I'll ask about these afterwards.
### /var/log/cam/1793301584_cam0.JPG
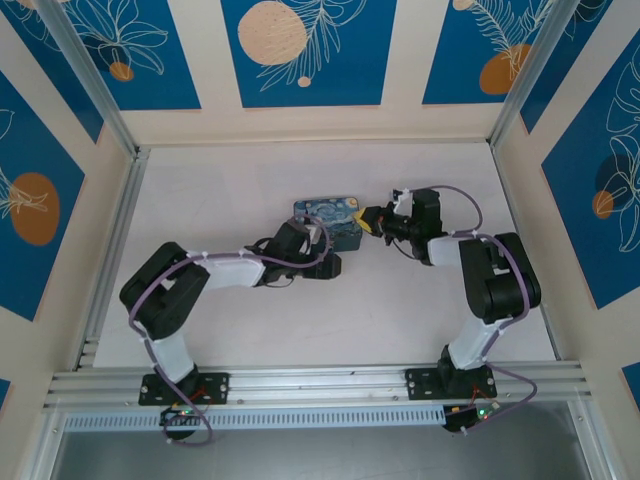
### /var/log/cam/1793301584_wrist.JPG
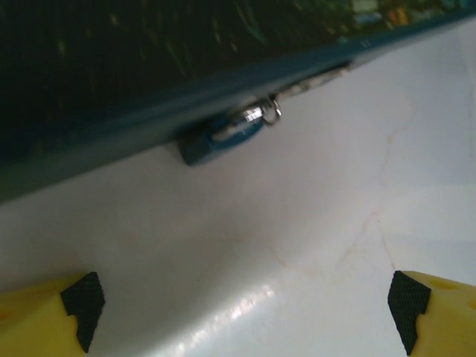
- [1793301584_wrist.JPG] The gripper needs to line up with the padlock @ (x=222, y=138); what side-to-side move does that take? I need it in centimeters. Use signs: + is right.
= -0.7
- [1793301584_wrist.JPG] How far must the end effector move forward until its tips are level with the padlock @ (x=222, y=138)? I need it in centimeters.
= 1.5
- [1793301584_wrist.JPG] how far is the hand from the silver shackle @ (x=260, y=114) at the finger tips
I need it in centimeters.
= 5.4
